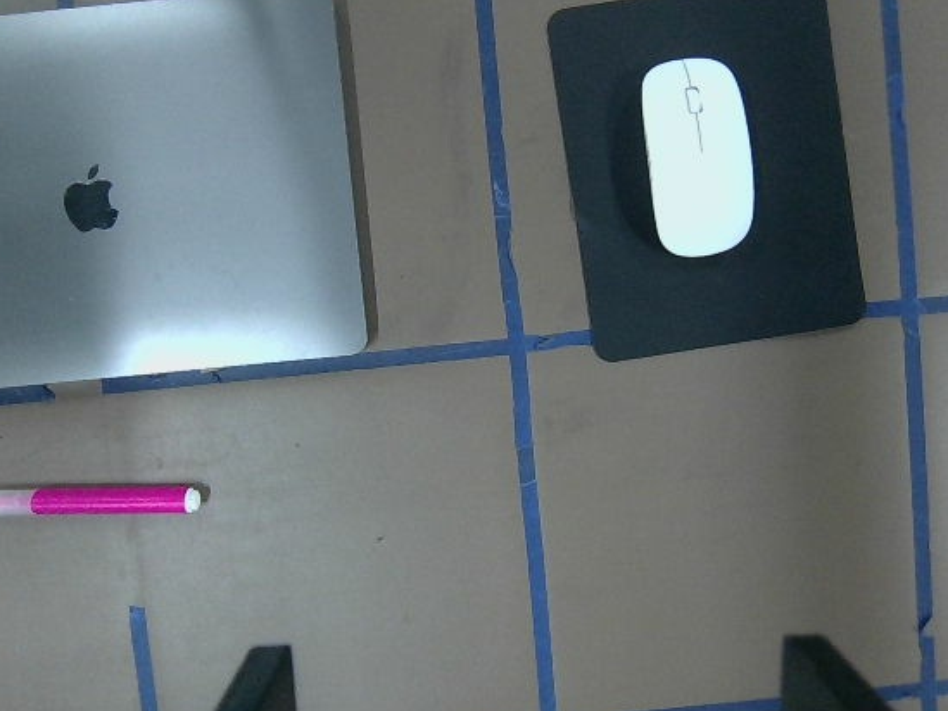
Can you tell me the distance from the gripper's fingers to the white mouse? 14.7 inches
How far above or below the gripper's pointing line does the notebook at (137, 197) sit in the in-hand camera? Up: 4.9 inches
Is the pink pen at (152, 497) less than 20 inches from where the fingers end? Return a boolean. True
Along the approach axis, how far is the notebook at (137, 197) ahead of the jaws? 12.8 inches
How far do I need to slide sideways to line up with the notebook at (137, 197)? Left: 8.3 inches
